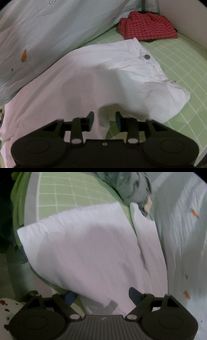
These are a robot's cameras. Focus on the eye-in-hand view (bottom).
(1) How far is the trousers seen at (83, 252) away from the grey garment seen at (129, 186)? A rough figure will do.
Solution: 0.29 meters
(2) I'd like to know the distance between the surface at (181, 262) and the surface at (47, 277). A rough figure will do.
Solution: 0.60 meters
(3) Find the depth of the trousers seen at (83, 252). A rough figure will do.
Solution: 0.17 meters
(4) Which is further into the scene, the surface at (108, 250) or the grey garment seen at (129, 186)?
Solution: The grey garment seen at (129, 186)
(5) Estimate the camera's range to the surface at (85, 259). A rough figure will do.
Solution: 0.17 meters
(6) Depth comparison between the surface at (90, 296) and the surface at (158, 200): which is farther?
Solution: The surface at (158, 200)
